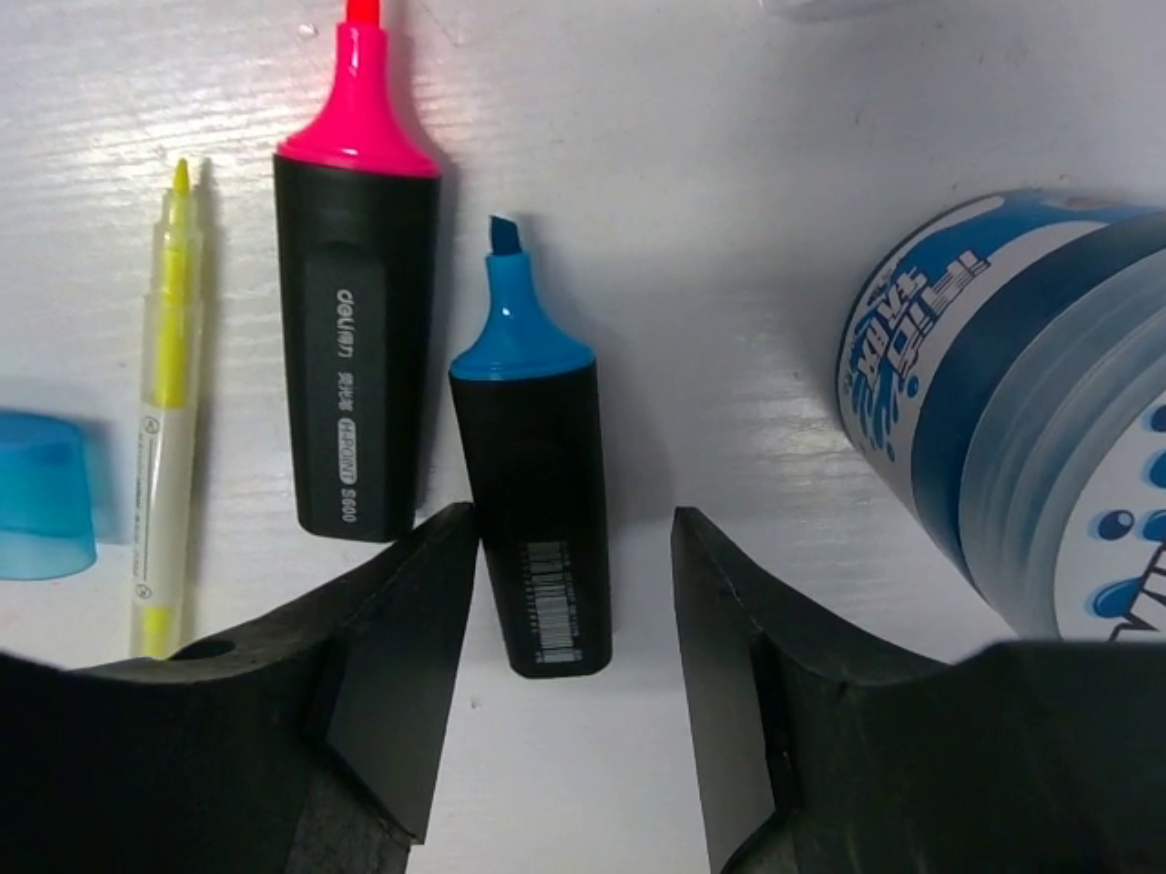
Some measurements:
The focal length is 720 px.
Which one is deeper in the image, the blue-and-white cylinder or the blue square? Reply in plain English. Between the blue square and the blue-and-white cylinder, the more distant from the lens is the blue square.
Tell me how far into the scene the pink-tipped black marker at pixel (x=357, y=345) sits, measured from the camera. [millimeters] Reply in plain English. In camera coordinates, the pink-tipped black marker at pixel (x=357, y=345) has a depth of 127 mm.
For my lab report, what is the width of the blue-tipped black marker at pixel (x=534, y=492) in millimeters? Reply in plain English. The true width of the blue-tipped black marker at pixel (x=534, y=492) is 27 mm.
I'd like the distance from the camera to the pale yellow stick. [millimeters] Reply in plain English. The camera sees the pale yellow stick at a depth of 141 mm.
